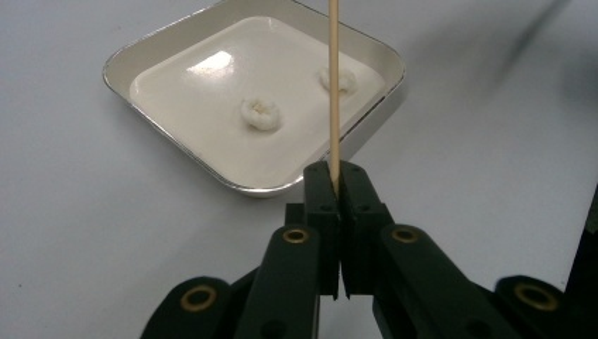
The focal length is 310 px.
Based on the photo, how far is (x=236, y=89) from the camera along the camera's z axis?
20.3 centimetres

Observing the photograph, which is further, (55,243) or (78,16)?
(78,16)

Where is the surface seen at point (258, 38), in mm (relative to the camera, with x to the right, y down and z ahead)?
(-31, -102, 237)

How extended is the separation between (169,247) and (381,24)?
24.1cm

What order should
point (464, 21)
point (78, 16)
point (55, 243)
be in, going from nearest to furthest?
point (55, 243) < point (78, 16) < point (464, 21)

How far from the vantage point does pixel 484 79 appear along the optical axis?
22.7cm

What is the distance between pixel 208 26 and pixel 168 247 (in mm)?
170

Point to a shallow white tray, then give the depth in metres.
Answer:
(208, 122), 0.185 metres

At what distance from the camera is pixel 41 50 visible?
0.219m

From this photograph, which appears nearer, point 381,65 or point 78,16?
point 381,65

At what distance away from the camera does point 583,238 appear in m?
0.156

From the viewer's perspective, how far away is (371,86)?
21.1cm

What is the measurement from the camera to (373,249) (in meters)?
0.073

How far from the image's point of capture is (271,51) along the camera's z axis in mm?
229

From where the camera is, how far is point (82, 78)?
20.4cm

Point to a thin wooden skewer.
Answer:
(334, 85)

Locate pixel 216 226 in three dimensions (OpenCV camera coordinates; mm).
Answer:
(-40, 28, 149)

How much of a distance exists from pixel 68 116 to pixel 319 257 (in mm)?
195

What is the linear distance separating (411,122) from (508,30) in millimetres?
162
